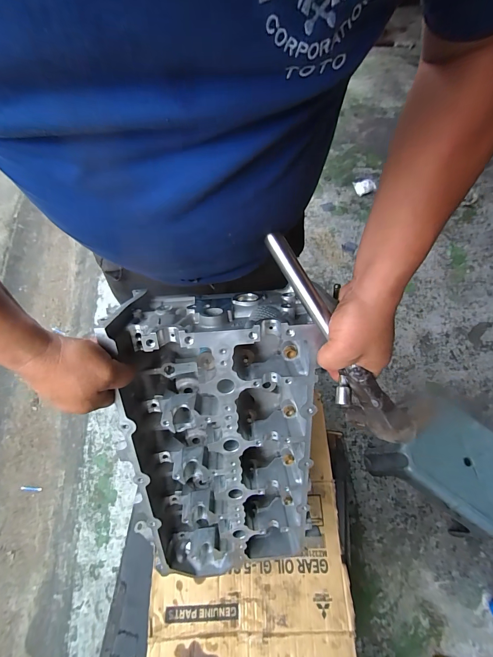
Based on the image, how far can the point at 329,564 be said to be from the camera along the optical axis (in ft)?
1.91

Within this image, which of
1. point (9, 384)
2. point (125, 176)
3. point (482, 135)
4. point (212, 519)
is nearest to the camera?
point (125, 176)

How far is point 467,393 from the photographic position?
3.811 ft

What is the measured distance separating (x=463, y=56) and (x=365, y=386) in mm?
284

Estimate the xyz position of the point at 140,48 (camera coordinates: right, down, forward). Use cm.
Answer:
(-4.8, -12.8, 13.6)

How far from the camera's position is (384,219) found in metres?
0.27

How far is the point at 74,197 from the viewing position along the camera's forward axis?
221 millimetres

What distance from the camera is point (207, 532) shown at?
507 millimetres

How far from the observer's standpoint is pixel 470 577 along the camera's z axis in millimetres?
898

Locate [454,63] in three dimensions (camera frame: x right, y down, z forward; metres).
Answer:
(0.163, -0.207, 0.232)

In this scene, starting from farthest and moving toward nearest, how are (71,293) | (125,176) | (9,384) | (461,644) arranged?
(71,293) → (9,384) → (461,644) → (125,176)

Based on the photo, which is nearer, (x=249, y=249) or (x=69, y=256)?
(x=249, y=249)

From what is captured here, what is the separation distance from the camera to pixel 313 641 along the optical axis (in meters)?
0.54

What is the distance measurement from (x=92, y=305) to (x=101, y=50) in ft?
4.40

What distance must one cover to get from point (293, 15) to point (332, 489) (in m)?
0.71

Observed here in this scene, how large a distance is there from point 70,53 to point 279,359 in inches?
12.90

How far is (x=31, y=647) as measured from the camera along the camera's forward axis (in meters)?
0.85

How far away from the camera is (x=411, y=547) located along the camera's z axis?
3.057 ft

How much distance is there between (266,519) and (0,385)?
1232 millimetres

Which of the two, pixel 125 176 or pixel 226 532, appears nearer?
pixel 125 176

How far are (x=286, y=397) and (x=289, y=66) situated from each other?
1.198 ft

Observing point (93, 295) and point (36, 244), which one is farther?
point (36, 244)

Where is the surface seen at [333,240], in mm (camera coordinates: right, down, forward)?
(425, -431, 1453)
